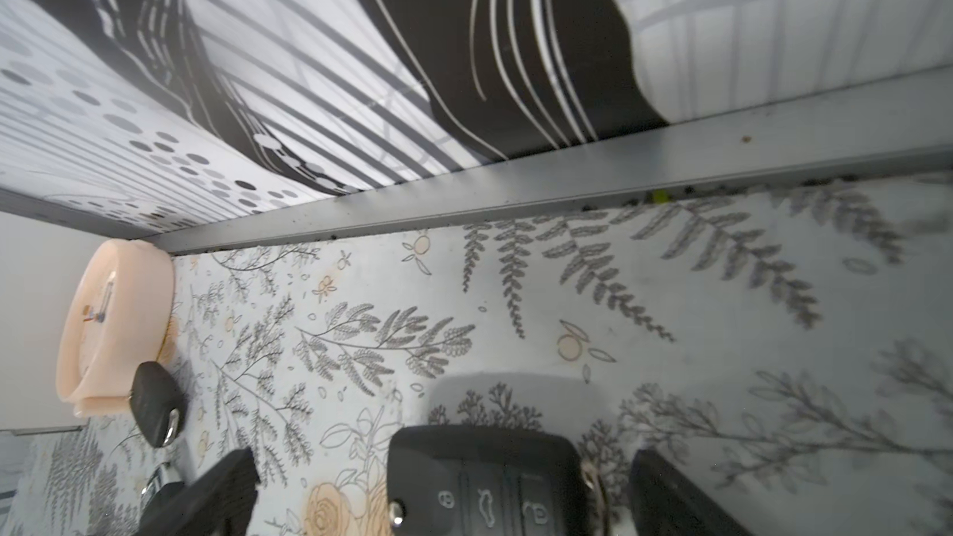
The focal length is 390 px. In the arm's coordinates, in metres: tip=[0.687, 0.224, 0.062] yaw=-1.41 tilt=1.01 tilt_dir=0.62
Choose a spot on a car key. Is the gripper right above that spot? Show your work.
Car key: pixel (491, 508)
Spot straight below the gripper: (485, 465)
Offset right in the image: about 0.001 m
Offset up in the image: about -0.009 m
Image right, in the arm's axes = (cos(yaw), sin(yaw)) = (cos(-1.41), sin(-1.41)) = (0.160, -0.987)
Image up, in the arm's axes = (-sin(yaw), cos(yaw)) = (0.987, 0.160)
Move = offset right * image right + offset up * image up = 0.001 * (0.160, -0.987) + (-0.009) * (0.987, 0.160) = (-0.009, -0.002) m
Goal = tip + move = (0.687, 0.224) + (-0.009, -0.002) = (0.678, 0.222) m
Length of the move = sqrt((-0.009)^2 + (-0.002)^2) = 0.009 m
Lined up (within 0.02 m)? 0.009 < 0.02, so yes
